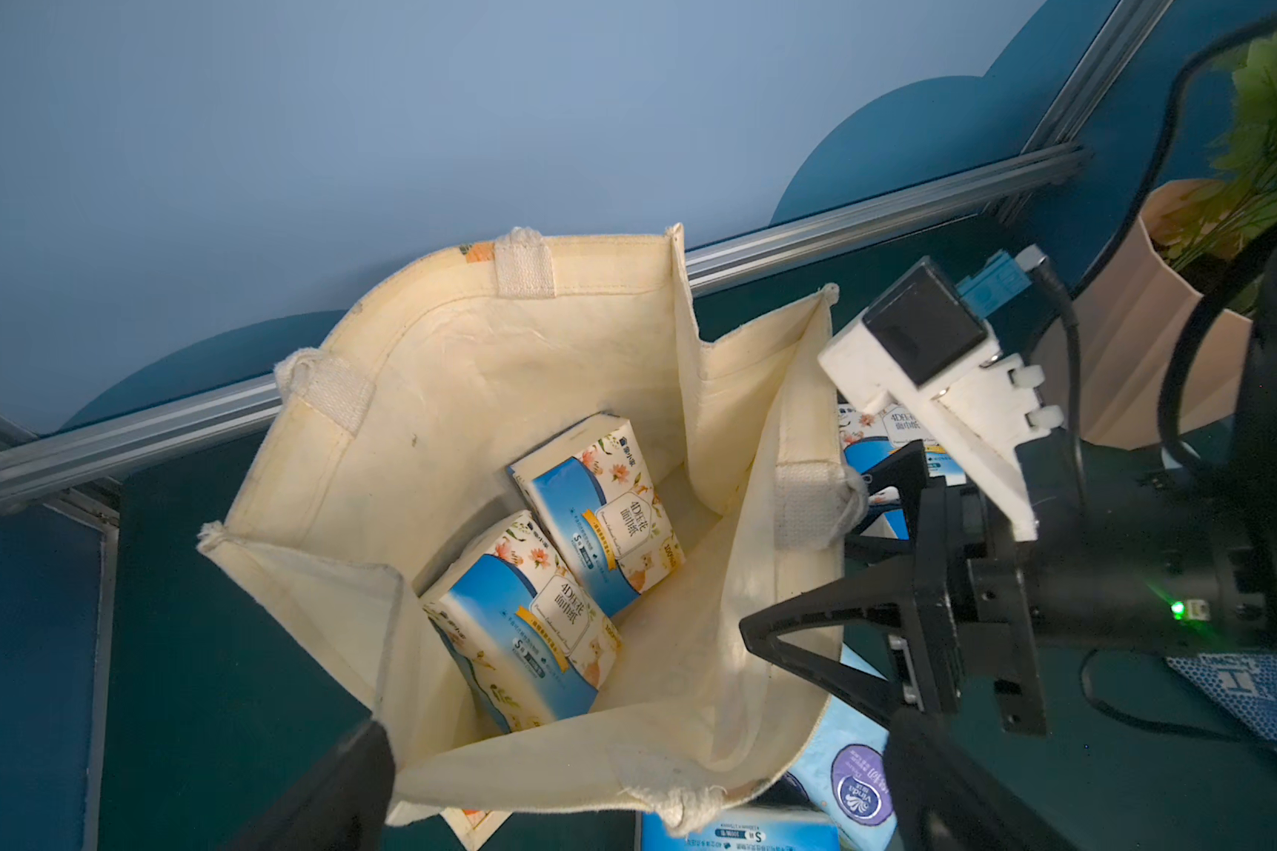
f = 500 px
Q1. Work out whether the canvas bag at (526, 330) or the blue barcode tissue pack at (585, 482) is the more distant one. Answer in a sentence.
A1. Seen from the camera, of the canvas bag at (526, 330) and the blue barcode tissue pack at (585, 482) the further one is the blue barcode tissue pack.

